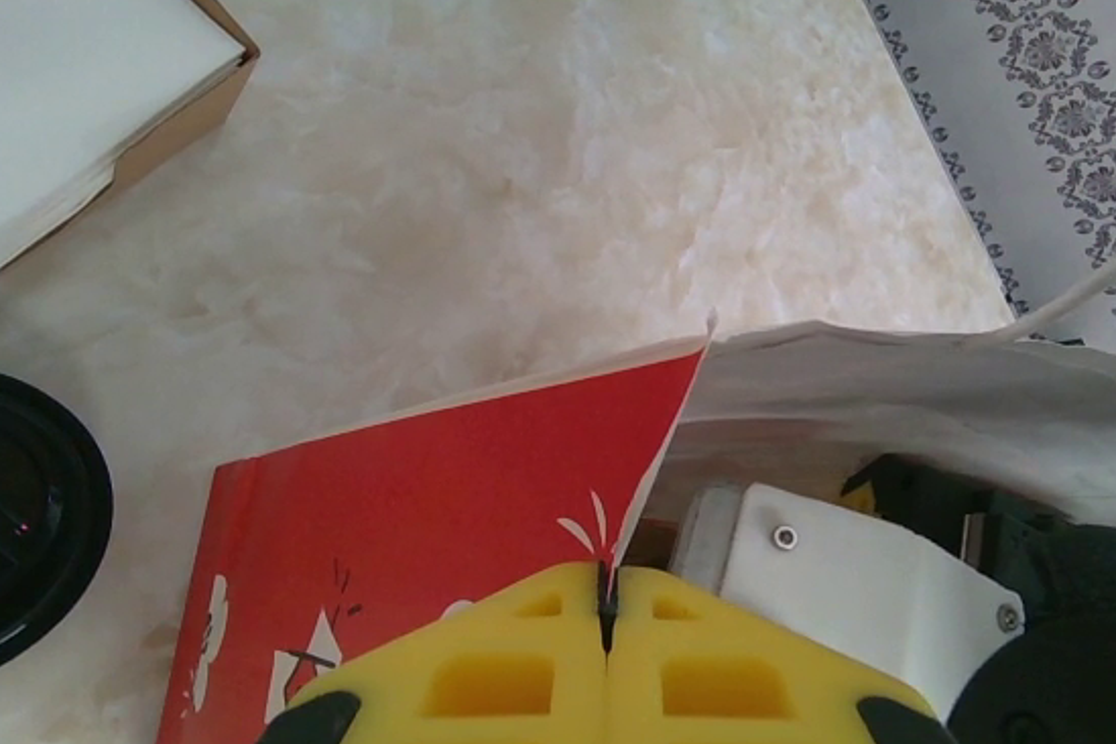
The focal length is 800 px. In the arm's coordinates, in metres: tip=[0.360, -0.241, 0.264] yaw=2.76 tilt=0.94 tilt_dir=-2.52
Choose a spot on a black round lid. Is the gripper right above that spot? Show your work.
Black round lid: pixel (39, 505)
Spot straight below the gripper: (216, 571)
Offset right in the picture ≈ -0.053 m
Offset up in the picture ≈ 0.019 m
Picture right, in the arm's axes = (cos(yaw), sin(yaw)) = (cos(2.76), sin(2.76)) = (-0.928, 0.372)
Picture up, in the arm's axes = (-sin(yaw), cos(yaw)) = (-0.372, -0.928)
Move = offset right * picture right + offset up * picture up = -0.053 * (-0.928, 0.372) + 0.019 * (-0.372, -0.928) = (0.042, -0.037) m
Target = tip + move = (0.360, -0.241) + (0.042, -0.037) = (0.402, -0.278) m
Distance to move = sqrt(0.042^2 + (-0.037)^2) = 0.056 m
Lined up (within 0.02 m)? 0.056 >= 0.02, so no
